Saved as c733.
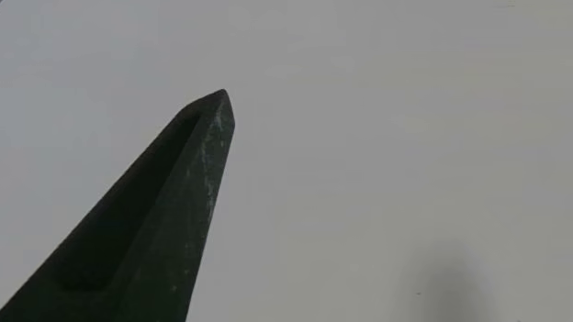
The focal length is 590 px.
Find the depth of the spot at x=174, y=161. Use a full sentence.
The range from the camera to the spot at x=174, y=161 is 102mm.
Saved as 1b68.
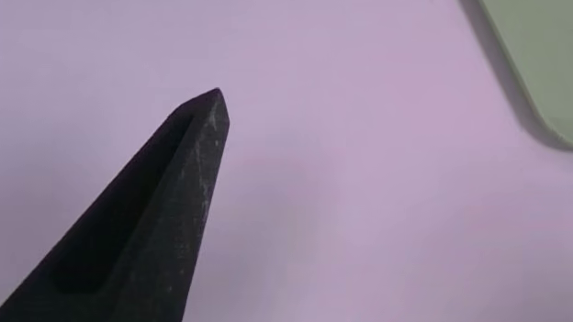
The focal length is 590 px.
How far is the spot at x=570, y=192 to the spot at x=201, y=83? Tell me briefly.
Straight-line distance, the spot at x=570, y=192 to the spot at x=201, y=83: 202mm.
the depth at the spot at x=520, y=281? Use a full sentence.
The photo places the spot at x=520, y=281 at a depth of 282mm.
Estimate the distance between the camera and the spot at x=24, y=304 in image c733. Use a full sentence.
The scene depth at the spot at x=24, y=304 in image c733 is 79mm.
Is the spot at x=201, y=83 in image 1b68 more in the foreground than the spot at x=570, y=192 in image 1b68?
nope
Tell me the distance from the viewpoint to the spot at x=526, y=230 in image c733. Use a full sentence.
Looking through the camera, the spot at x=526, y=230 in image c733 is about 200mm away.
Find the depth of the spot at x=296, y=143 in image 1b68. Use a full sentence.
From where the picture was taken, the spot at x=296, y=143 in image 1b68 is about 314mm away.
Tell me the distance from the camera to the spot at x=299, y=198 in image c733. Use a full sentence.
The spot at x=299, y=198 in image c733 is at a depth of 228mm.
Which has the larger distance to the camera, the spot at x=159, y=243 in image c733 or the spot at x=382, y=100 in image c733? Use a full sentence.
In terms of distance to the camera, between the spot at x=159, y=243 in image c733 and the spot at x=382, y=100 in image c733 the larger belongs to the spot at x=382, y=100 in image c733.
